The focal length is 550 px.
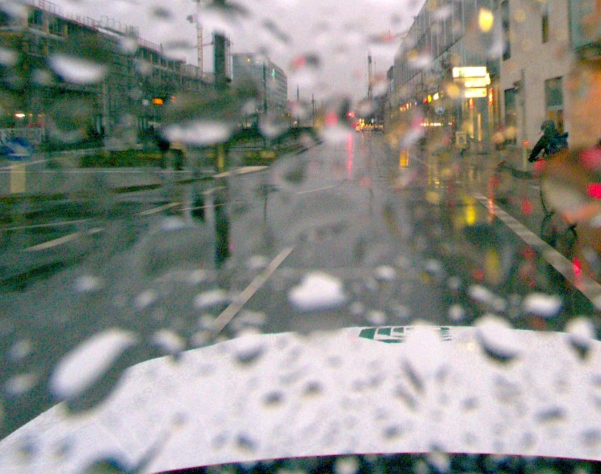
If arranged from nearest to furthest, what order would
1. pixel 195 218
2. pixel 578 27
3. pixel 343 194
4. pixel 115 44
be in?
pixel 343 194
pixel 115 44
pixel 195 218
pixel 578 27

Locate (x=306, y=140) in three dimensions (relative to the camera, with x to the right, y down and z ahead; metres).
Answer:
(0.56, -6.88, 40.42)

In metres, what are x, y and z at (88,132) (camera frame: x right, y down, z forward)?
(-4.88, -2.52, 13.88)

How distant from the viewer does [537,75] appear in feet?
85.0

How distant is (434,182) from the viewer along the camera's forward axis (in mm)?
29173

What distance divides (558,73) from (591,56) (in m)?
2.39

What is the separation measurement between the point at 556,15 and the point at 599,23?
406cm

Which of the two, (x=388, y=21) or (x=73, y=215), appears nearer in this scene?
(x=73, y=215)

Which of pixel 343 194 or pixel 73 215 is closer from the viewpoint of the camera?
pixel 343 194

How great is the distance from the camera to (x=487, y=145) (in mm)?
28365

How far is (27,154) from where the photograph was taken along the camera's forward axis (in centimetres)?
1362

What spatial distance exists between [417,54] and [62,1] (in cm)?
1958

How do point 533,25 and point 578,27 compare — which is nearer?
point 578,27

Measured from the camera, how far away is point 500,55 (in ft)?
106

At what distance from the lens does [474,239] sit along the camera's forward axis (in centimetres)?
2930

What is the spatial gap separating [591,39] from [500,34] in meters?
7.85

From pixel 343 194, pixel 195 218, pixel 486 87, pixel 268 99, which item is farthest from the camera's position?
pixel 268 99

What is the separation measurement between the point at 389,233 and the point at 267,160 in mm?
16629

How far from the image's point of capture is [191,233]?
1852 centimetres

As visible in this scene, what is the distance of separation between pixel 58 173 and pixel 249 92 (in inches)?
1650

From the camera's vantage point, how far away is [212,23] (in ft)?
61.4

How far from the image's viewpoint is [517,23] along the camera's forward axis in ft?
92.4

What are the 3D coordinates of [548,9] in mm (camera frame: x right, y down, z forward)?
(11697, -10438, 23342)
